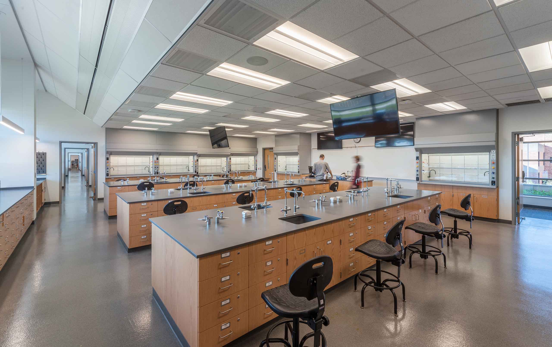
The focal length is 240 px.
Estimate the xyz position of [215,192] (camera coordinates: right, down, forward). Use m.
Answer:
(-1.40, 0.43, 5.51)

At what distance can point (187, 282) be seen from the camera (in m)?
1.89

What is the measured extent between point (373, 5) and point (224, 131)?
5.96 meters

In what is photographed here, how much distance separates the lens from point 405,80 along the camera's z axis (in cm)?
402

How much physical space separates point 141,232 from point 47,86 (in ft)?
22.7

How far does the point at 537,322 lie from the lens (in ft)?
7.58

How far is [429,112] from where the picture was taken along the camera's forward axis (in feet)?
21.2

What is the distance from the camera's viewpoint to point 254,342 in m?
2.05

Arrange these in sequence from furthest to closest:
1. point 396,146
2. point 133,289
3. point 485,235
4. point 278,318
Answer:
point 396,146, point 485,235, point 133,289, point 278,318

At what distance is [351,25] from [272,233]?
2148mm

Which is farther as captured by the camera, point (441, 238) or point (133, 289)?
point (441, 238)

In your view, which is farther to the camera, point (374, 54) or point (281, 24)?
point (374, 54)

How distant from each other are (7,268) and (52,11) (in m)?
3.60

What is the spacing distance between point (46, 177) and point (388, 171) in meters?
12.0

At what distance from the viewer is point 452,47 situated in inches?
110

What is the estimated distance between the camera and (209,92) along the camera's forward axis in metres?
4.53

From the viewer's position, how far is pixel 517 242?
458cm

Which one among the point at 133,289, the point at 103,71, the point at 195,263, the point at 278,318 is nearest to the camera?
the point at 195,263

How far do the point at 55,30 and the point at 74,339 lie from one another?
418 centimetres

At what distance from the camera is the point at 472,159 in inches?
260

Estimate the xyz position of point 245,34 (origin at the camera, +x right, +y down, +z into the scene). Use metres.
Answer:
(-0.31, -1.44, 2.47)

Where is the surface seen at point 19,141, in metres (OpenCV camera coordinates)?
(-5.81, -0.73, 5.43)

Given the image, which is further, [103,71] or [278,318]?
[103,71]
